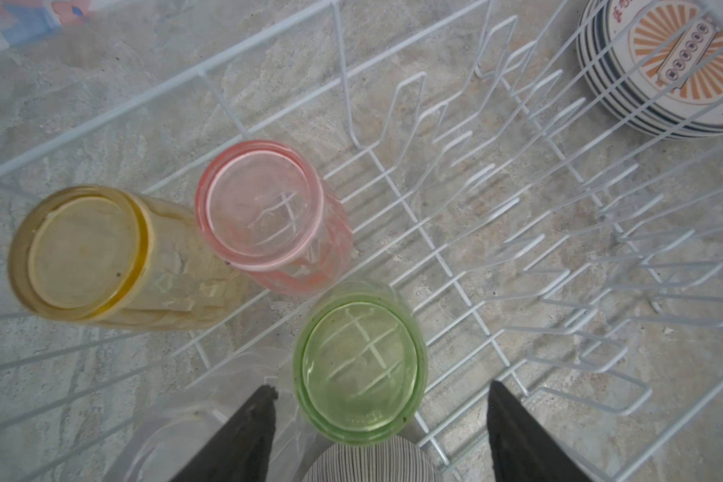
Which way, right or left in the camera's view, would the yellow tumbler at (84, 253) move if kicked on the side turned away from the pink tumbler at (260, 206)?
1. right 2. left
1.
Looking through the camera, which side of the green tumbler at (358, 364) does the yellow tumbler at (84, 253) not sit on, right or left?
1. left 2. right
2.
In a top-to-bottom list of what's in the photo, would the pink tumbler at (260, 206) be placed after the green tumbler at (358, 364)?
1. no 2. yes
1.
